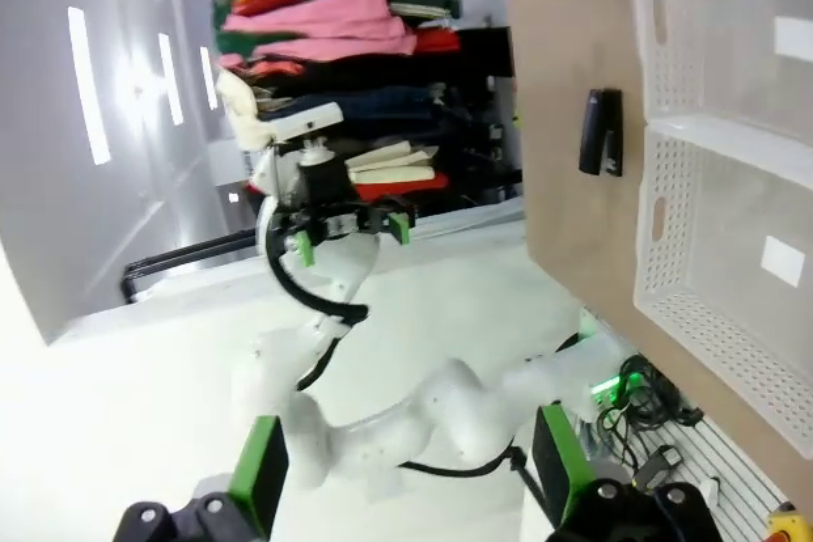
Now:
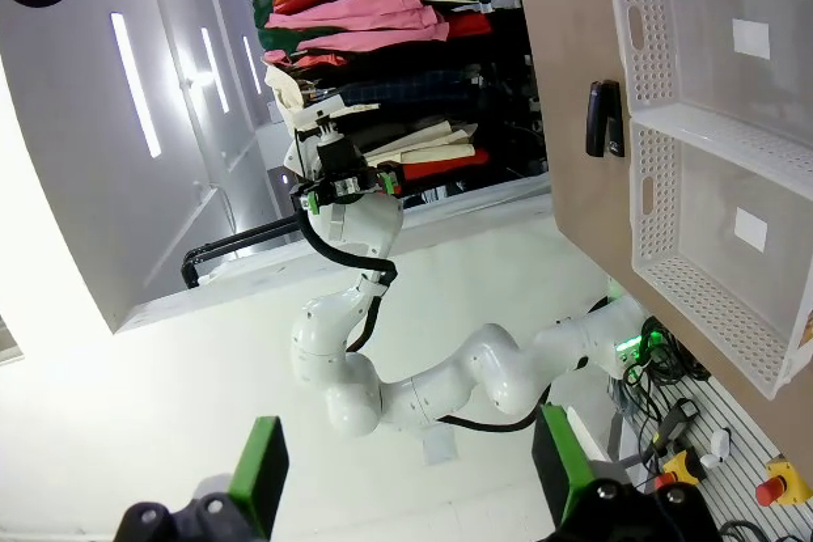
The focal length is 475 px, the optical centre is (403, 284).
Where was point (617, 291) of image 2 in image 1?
[590, 328]
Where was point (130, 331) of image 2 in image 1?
[65, 345]
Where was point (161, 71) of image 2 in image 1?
[116, 76]
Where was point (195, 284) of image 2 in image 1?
[133, 300]
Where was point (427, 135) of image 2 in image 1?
[385, 154]
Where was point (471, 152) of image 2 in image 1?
[431, 175]
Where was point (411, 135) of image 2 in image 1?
[369, 153]
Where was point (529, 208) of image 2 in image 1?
[487, 236]
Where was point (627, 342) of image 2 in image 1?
[604, 383]
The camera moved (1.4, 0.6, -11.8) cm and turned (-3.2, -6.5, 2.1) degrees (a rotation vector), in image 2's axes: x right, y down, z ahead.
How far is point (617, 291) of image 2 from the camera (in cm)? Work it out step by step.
In image 1: (590, 328)
Lens distortion: too large to triangulate
Depth by eye ≈ 106.5 cm
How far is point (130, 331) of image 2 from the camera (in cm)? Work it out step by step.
In image 1: (65, 345)
Lens distortion: too large to triangulate
Depth by eye ≈ 201.1 cm
